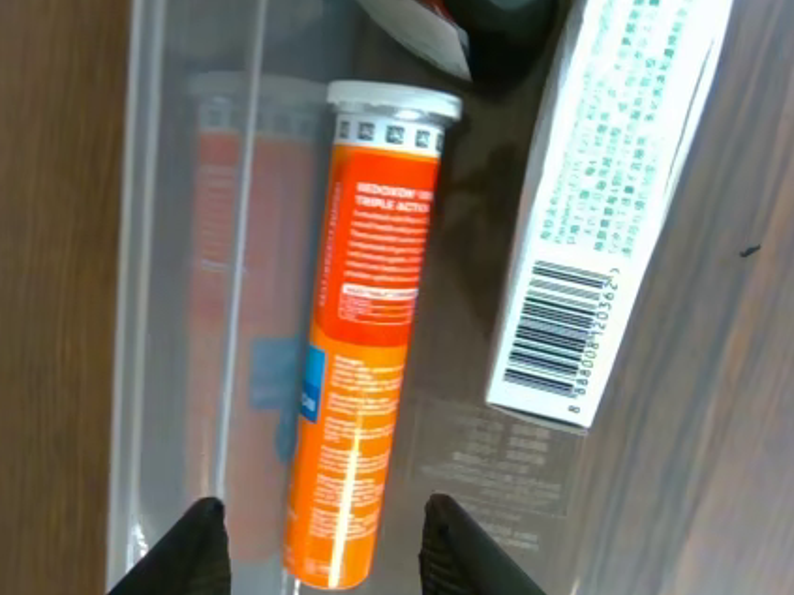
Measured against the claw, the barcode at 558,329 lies right.
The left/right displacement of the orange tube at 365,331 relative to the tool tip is 0.9 cm to the right.
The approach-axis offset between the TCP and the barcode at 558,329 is 3.8 cm.
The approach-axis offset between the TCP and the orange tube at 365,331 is 6.8 cm.
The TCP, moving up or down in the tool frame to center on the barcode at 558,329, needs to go 1.5 cm up.
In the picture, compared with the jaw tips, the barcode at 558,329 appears higher.
